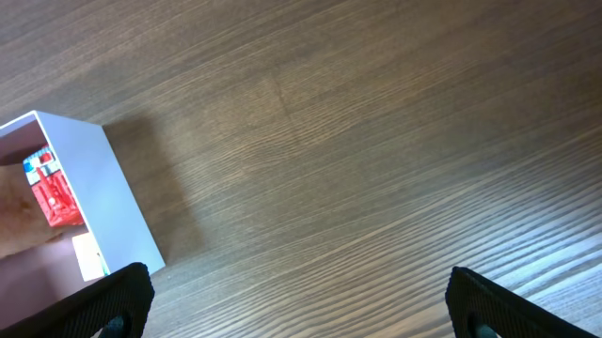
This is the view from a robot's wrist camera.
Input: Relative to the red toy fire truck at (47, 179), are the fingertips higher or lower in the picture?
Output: lower
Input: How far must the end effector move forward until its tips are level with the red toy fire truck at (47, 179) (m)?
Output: 0.195
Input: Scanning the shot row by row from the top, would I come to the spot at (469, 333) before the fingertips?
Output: no
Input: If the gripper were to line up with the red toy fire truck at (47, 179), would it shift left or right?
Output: left
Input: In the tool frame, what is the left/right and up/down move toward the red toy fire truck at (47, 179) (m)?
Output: left: 0.251, down: 0.065
